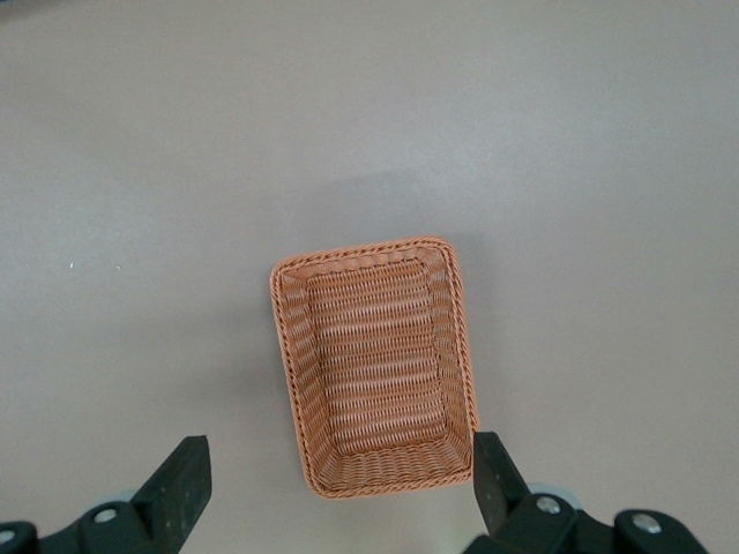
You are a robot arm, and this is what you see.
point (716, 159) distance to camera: 58.7 cm
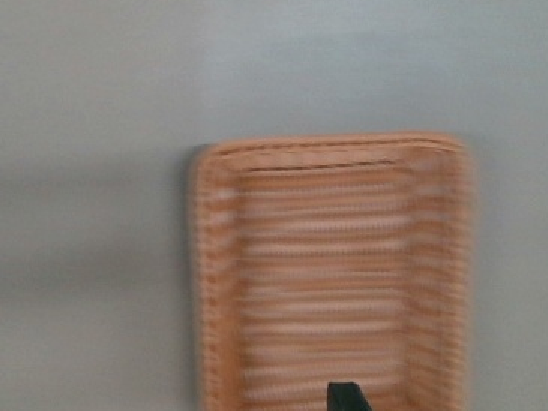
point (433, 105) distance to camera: 57.6 cm
